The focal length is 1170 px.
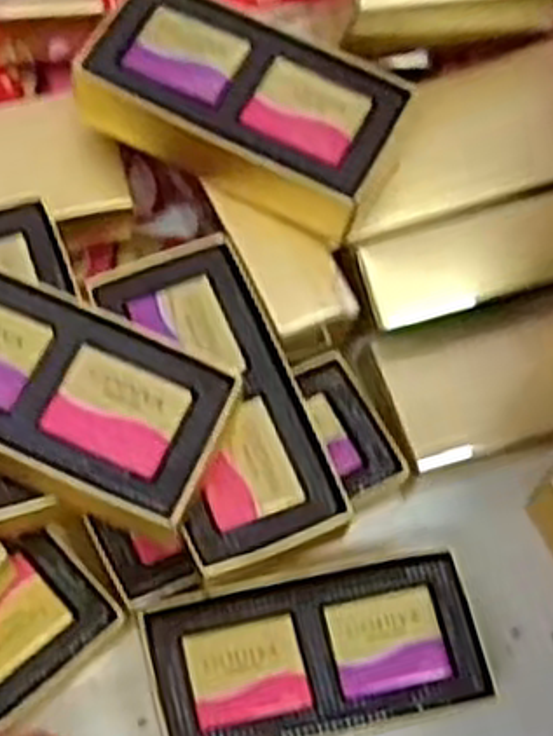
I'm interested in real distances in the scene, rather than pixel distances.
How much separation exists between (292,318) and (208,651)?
0.12 metres

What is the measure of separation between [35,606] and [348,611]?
10.8cm

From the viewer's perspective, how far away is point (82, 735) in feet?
1.34

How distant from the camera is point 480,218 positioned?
1.546ft

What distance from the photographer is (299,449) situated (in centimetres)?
39.5

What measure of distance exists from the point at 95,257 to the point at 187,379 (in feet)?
0.45

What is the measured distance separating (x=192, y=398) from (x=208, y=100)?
0.383 ft

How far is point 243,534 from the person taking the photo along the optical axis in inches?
15.10

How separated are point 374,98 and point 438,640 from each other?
0.19 m

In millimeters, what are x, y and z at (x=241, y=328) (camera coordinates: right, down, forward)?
(-13, -14, 413)

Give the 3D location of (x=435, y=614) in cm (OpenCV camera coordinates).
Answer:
(5.5, 8.6, 41.0)

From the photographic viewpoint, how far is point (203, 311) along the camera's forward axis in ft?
1.35

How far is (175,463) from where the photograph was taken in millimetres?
361

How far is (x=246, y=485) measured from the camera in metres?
0.39

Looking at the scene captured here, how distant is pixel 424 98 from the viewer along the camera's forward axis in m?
0.48

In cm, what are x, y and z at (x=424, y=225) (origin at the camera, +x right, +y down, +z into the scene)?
(5.8, -5.6, 47.1)

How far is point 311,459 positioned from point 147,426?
6.2 cm

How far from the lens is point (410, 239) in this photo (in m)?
0.47
